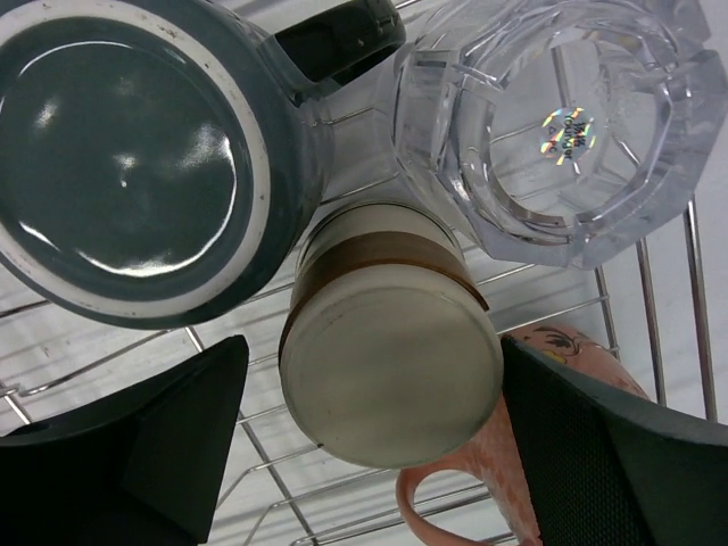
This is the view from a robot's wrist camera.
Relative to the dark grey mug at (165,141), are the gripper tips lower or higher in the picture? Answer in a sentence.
In the picture, the gripper tips appear lower than the dark grey mug at (165,141).
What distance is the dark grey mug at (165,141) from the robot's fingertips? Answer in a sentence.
The distance separating the dark grey mug at (165,141) from the fingertips is 8.3 cm.
